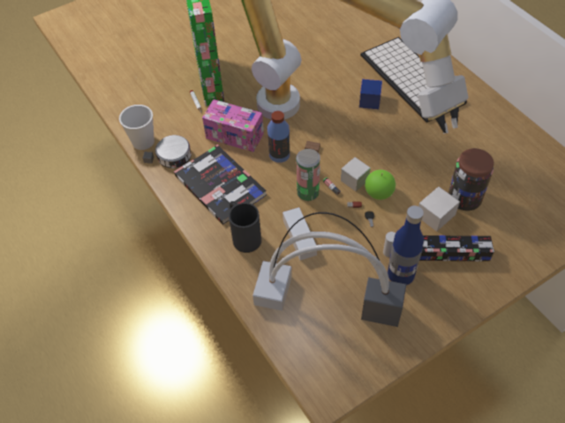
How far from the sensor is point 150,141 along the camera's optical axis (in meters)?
1.67

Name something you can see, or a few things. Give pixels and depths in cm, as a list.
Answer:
- block [370,93]: 170.0 cm
- cup [136,120]: 167.6 cm

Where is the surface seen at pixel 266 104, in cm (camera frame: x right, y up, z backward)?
(-4.2, 27.6, -171.3)

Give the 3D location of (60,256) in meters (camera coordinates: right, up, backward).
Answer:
(-0.746, -0.153, -2.241)

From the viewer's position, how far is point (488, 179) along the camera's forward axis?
145.6 cm

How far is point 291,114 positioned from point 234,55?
11.56 inches

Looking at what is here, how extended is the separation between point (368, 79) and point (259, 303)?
2.247 feet

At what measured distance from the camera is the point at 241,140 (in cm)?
164.6

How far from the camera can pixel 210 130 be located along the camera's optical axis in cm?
166.3

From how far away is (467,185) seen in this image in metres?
1.47

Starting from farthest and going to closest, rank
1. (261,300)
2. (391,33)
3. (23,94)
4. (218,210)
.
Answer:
(23,94), (391,33), (218,210), (261,300)

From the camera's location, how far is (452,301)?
140.7 cm

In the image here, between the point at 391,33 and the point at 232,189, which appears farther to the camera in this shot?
the point at 391,33

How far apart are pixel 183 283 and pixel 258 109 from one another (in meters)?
0.70

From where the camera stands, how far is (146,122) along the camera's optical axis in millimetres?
1678

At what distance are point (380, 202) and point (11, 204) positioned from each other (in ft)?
4.73

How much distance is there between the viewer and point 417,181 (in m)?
1.60

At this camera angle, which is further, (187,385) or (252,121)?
(187,385)
